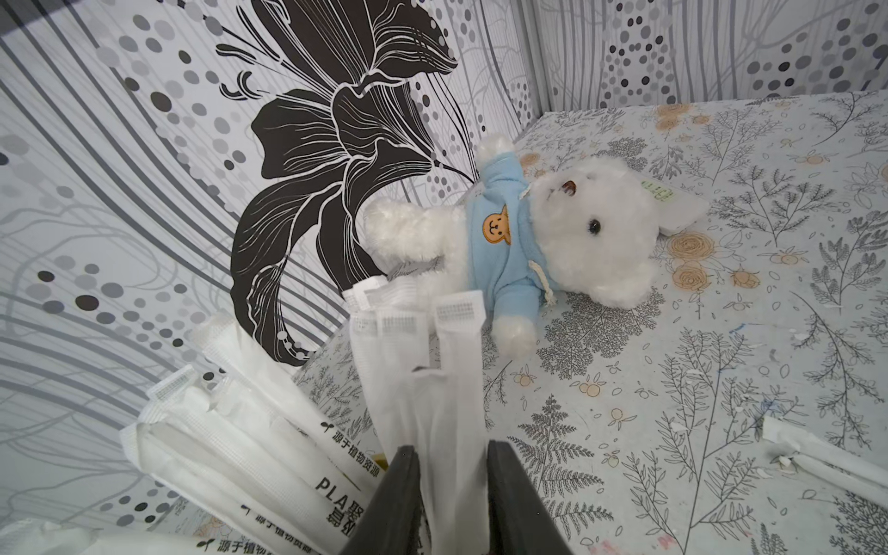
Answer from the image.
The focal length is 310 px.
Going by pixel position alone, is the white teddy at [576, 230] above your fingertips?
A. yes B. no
A
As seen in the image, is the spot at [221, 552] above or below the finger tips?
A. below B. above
A
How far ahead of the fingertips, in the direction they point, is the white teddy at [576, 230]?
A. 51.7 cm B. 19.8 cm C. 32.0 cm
B
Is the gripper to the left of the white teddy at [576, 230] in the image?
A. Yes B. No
A
